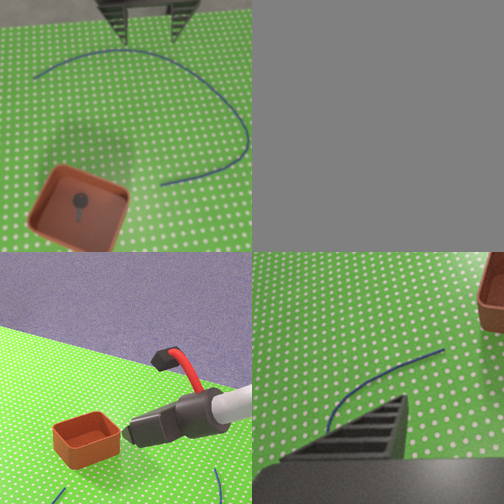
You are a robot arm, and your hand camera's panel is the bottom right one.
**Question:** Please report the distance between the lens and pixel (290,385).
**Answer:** 16.5 in.

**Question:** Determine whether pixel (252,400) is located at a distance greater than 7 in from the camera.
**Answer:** Yep.

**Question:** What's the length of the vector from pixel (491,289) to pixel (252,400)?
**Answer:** 14.6 in.

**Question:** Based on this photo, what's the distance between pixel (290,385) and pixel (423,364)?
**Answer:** 7.6 in.

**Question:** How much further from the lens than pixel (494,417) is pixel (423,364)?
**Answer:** 2.5 in.

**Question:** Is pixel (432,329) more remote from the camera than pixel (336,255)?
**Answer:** Nope.

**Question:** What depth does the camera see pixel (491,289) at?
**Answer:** 13.3 in.

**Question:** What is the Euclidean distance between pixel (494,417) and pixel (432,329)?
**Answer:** 5.8 in.

